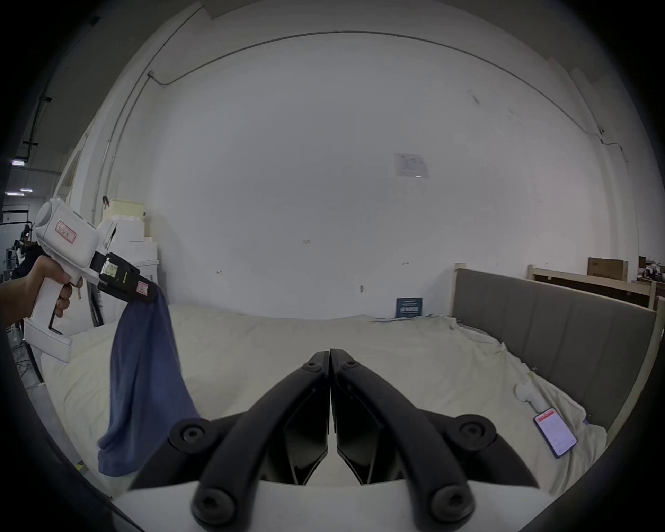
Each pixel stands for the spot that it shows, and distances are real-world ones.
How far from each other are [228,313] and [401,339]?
3.457 feet

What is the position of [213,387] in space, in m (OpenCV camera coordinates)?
(-0.360, 0.362, 0.448)

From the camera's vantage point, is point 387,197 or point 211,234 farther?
point 211,234

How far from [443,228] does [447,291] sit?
0.416m

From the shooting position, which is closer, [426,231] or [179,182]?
[426,231]

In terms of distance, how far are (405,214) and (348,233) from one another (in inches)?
14.89

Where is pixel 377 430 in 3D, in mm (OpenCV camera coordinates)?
(16, 59, 54)

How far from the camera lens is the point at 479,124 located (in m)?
1.015

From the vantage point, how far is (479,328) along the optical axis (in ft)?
2.430

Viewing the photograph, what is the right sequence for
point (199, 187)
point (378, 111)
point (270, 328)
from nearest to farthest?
point (270, 328)
point (378, 111)
point (199, 187)

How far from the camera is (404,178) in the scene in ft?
3.684

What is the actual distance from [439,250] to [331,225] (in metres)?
0.700

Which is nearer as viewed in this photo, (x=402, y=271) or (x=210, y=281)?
(x=402, y=271)

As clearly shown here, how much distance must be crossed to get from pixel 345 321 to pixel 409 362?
0.527m

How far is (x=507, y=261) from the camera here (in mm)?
1104

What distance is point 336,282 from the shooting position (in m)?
1.202

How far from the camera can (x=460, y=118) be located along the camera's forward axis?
103.0 cm

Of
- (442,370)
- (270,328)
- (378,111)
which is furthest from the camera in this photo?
(378,111)

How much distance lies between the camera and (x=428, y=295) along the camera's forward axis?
3.832 feet

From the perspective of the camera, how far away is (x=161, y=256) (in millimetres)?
1295

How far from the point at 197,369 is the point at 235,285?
2.624 feet

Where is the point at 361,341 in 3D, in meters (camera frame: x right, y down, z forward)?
(0.125, 0.332, 0.830)

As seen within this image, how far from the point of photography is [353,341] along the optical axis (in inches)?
33.01
